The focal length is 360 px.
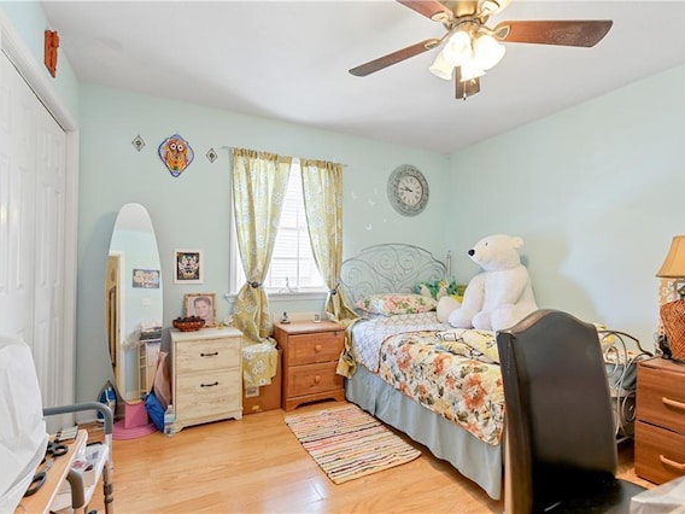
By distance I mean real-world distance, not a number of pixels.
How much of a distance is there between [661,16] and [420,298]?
8.50 feet

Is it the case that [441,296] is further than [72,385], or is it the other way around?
[441,296]

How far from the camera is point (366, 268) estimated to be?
379cm

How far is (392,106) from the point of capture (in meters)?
2.99

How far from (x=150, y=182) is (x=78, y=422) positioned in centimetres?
186

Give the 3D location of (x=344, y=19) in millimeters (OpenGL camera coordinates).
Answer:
(12, 1254, -1926)

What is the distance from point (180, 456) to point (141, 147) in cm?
226

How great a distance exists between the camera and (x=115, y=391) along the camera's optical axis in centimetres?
275

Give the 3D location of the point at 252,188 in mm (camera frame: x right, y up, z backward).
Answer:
(-786, 598, -3221)

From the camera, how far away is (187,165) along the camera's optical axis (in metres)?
3.07

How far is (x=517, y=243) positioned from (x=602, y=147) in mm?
924

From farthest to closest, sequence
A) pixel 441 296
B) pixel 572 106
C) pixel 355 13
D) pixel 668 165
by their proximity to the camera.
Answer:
pixel 441 296 > pixel 572 106 > pixel 668 165 > pixel 355 13

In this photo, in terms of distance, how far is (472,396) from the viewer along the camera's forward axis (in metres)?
1.93

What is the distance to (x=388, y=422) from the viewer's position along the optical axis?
8.84 ft

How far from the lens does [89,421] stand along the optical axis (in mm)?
2740

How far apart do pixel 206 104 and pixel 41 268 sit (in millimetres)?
1725

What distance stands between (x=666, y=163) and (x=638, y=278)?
2.56ft

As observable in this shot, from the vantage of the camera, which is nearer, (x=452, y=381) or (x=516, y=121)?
(x=452, y=381)

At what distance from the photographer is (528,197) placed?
10.7 ft

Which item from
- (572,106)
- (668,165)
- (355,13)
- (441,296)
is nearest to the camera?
(355,13)

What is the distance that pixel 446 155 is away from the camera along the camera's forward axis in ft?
13.9

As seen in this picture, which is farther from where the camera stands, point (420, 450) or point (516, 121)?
point (516, 121)

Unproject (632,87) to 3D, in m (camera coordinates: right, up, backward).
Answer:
(2.05, 1.20, -2.51)
